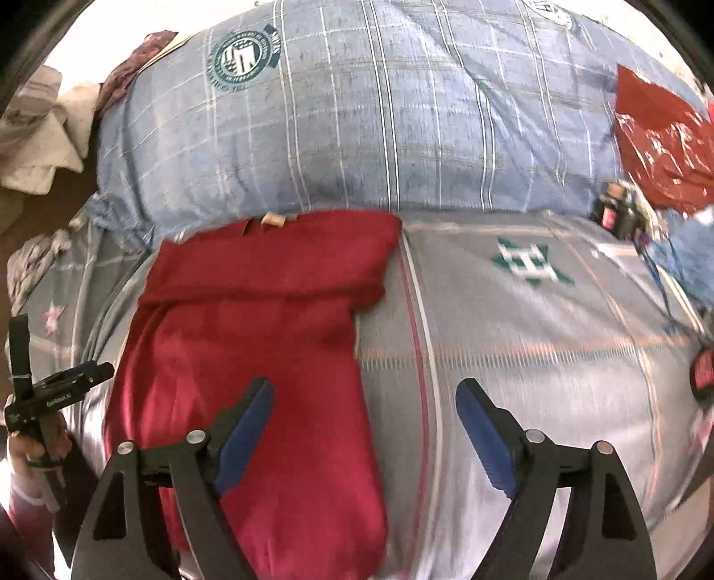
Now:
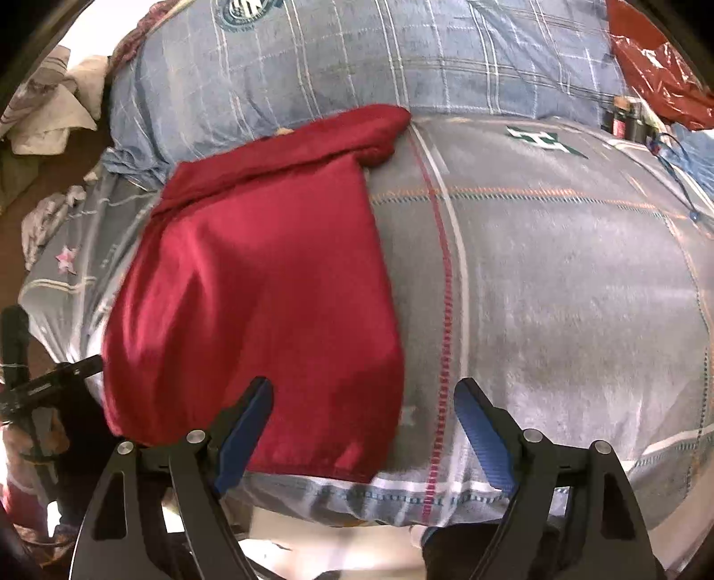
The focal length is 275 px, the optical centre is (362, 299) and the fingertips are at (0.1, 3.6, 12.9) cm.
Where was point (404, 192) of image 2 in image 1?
[393, 352]
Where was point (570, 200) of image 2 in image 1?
[547, 361]
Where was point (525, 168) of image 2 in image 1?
[511, 313]
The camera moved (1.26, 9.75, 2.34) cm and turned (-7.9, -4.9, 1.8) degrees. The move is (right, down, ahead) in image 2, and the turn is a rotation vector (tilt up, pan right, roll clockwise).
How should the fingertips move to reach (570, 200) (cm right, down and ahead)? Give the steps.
Match in image 1: (547, 361)
Lens distortion: too large to triangulate
Depth by eye: about 15.9 cm
Right of the camera: about 16.4 cm
Down from the camera: about -7.8 cm
Offset = (right, down, depth) - fingertips = (16.4, -7.8, 15.9) - (0.1, 3.6, 12.9) = (16.3, -11.4, 3.0) cm
Between the fingers? no
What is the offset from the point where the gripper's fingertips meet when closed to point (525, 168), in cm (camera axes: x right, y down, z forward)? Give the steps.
Match in image 1: (511, 313)
Lens distortion: too large to triangulate
Depth by eye: about 19.2 cm
Right of the camera: about 14.6 cm
Down from the camera: about -11.7 cm
Offset = (right, down, depth) - fingertips = (14.6, -11.7, 19.2) - (0.1, 3.6, 12.9) = (14.5, -15.3, 6.3) cm
Between the fingers? no
